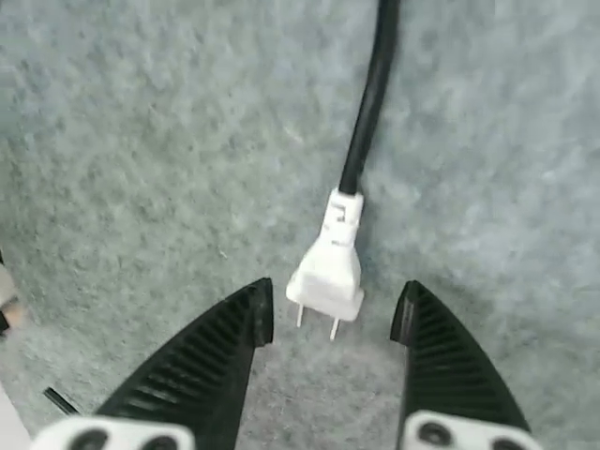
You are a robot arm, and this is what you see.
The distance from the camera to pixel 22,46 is 0.14m.
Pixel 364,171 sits 0.12m from the camera.
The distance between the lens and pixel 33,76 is 0.15m.
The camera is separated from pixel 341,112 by 0.11m.
